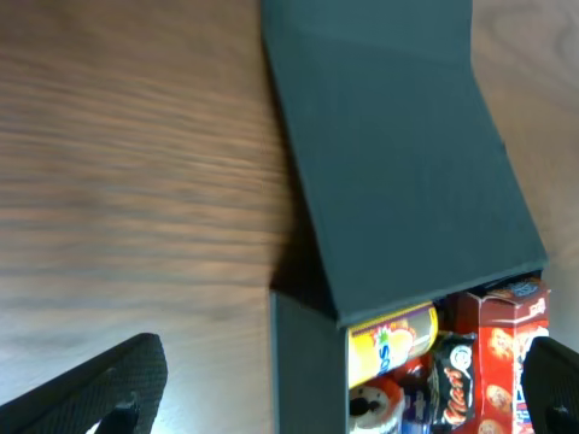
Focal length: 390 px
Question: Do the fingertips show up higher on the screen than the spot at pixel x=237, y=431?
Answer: Yes

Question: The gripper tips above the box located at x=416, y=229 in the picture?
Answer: No

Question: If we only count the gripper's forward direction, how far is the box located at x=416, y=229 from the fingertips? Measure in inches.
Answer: Roughly 5.5 inches

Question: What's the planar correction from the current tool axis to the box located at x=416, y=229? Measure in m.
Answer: Right by 0.047 meters, down by 0.039 meters

